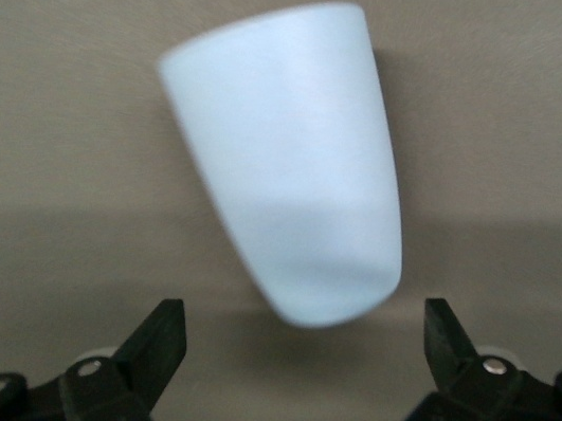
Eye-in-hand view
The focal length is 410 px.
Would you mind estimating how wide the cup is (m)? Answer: 0.07m
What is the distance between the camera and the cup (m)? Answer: 0.13m
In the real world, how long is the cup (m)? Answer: 0.12m
